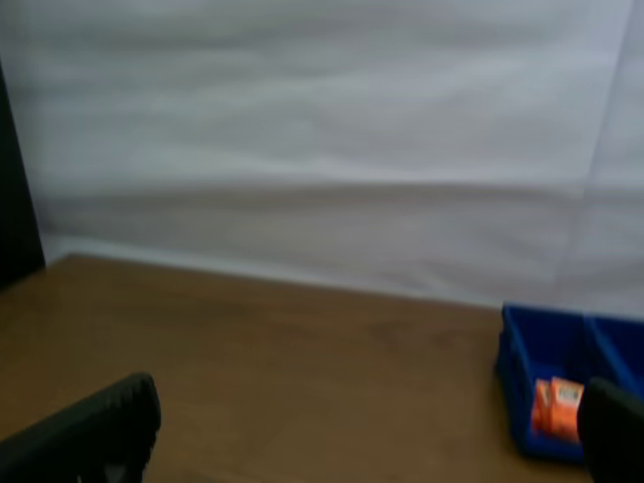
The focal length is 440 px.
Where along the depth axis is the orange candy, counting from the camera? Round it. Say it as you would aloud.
forty-three centimetres
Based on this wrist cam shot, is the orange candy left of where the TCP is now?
no
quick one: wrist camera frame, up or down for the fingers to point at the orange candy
down
